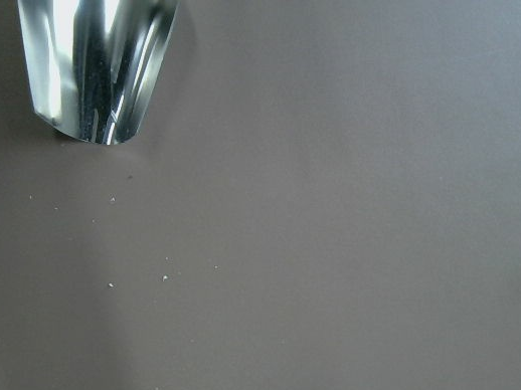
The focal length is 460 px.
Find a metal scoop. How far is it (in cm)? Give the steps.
Pixel: (96, 70)
Edge pixels: (27, 72), (159, 72)
Size in pixels = 159 - 27 = 132 px
Physical size ≈ 8.1 cm
Distance from the camera = focal length · physical size / size in pixels = 460 · 8.1 / 132 = 28.2 cm
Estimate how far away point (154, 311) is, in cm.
34.6
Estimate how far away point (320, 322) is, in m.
0.360
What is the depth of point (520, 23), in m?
0.342
